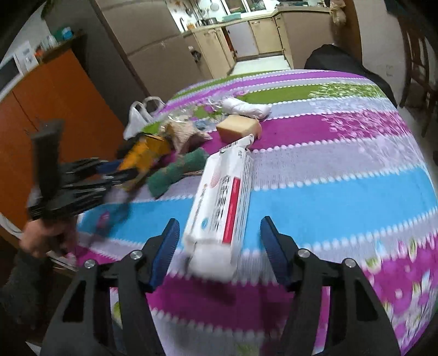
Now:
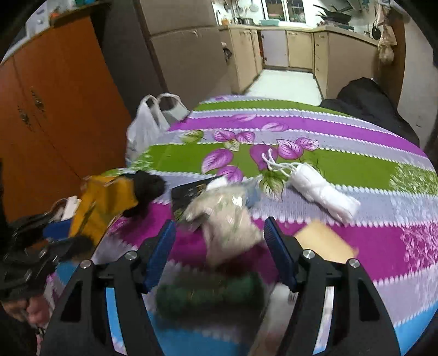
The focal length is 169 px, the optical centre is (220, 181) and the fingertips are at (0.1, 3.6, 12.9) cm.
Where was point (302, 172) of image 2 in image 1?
[226, 101]
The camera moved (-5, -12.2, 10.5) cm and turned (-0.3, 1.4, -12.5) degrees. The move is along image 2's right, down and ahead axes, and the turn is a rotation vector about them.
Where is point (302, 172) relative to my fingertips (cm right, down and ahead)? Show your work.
Same point in image 1: (226, 101)
Lens distortion: too large to triangulate
Estimated depth: about 15.9 cm
Right of the camera: about 8.4 cm
Down from the camera: about -0.9 cm
From the fingertips = (right, down, depth) - fingertips = (8.4, -0.9, 15.9) - (0.1, 3.6, 12.9) = (8.3, -4.5, 3.0) cm
Between the fingers? no
